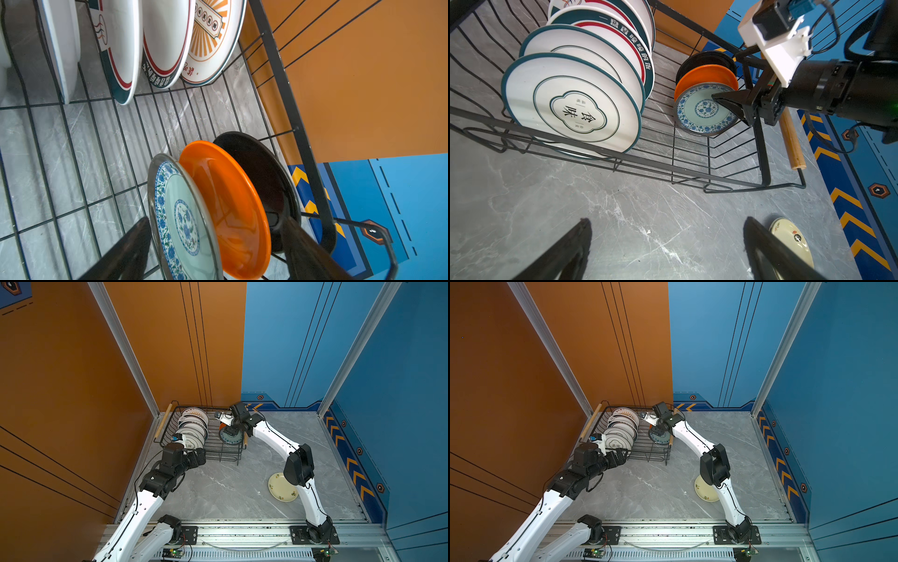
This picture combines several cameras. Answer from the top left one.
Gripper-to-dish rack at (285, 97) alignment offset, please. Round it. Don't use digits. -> eight centimetres right and four centimetres up
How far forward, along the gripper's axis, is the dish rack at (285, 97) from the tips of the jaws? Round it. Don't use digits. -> twelve centimetres
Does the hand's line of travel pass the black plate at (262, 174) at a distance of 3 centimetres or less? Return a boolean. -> false
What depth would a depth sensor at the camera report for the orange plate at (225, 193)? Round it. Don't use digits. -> sixteen centimetres
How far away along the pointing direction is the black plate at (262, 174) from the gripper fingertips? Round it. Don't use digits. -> seven centimetres
